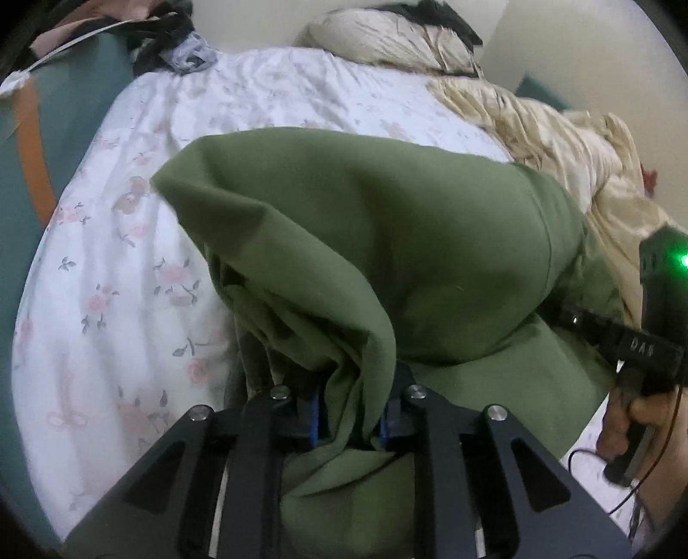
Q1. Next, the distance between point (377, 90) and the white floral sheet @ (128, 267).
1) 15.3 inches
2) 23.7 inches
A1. 2)

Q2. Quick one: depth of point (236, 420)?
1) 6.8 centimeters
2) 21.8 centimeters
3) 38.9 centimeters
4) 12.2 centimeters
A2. 1)

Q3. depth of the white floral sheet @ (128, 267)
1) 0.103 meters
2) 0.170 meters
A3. 2)

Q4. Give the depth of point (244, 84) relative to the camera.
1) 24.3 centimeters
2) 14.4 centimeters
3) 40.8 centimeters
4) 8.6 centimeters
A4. 3)

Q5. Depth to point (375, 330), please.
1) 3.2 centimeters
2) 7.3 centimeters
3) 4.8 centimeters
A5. 2)

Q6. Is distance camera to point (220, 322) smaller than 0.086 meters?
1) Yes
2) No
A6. 2)

